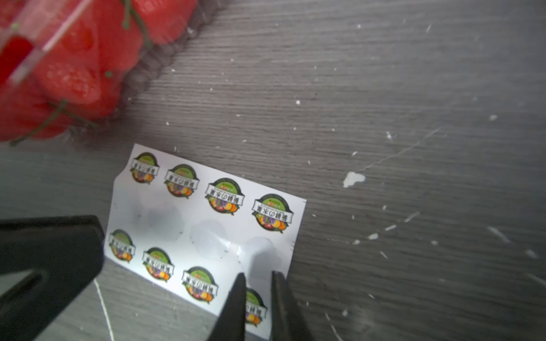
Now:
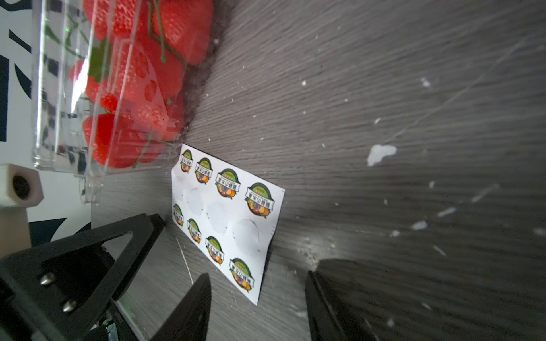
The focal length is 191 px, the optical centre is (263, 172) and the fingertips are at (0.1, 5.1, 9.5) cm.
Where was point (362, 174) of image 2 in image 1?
[338, 193]
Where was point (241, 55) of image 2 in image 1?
[231, 47]
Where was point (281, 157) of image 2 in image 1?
[264, 164]
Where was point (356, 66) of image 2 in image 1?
[345, 105]
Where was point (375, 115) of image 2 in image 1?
[354, 148]
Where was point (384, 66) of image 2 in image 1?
[365, 114]
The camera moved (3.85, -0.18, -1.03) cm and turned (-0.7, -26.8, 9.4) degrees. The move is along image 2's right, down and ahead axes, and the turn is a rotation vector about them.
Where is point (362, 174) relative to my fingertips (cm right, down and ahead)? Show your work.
Match in image 1: (338, 193)
Lens distortion: small
Corrected for the turn = (338, 193) rotated by (0.7, 26.8, -9.4) degrees = (480, 172)
Parallax in x = 480 - 362 = 118 px
Pixels from centre = 480 - 263 = 217 px
Depth = (focal length · move right - pixels from centre · move ahead) / parallax = (191 · 3.85 - 217 · (-1.03)) / 118 = (735.35 - (-223.51)) / 118 = 958.86 / 118 = 8.1 cm
Right of the camera = (x - centre x) · depth / focal length = (362 - 263) · 8.1 / 191 = 4.2 cm
Down from the camera = (y - centre y) · depth / focal length = (174 - 172) · 8.1 / 191 = 0.1 cm
From the fingertips = (right, down, depth) - fingertips = (4.2, 0.1, 8.1) - (0.1, 5.1, 9.5) = (4.1, -5.0, -1.4) cm
Between the fingers? no
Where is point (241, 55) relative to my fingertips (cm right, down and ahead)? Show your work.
Match in image 1: (231, 47)
Lens distortion: small
Corrected for the turn = (231, 47) rotated by (0.7, 26.8, -9.4) degrees = (301, 42)
Parallax in x = 301 - 241 = 60 px
Pixels from centre = 301 - 263 = 38 px
Depth = (focal length · move right - pixels from centre · move ahead) / parallax = (191 · 3.85 - 38 · (-1.03)) / 60 = (735.35 - (-39.14)) / 60 = 774.49 / 60 = 12.9 cm
Right of the camera ≈ -1.5 cm
Down from the camera ≈ -7.4 cm
From the fingertips = (right, down, depth) - fingertips = (-1.5, -7.4, 12.9) - (0.1, 5.1, 9.5) = (-1.6, -12.5, 3.4) cm
Between the fingers? no
